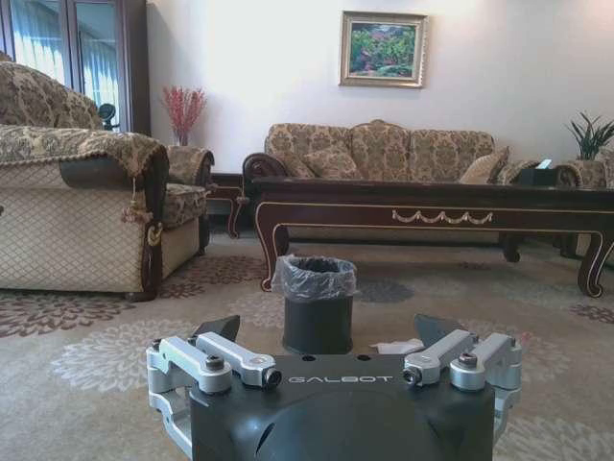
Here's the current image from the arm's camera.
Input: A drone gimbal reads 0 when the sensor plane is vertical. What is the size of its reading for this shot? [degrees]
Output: roughly 9 degrees
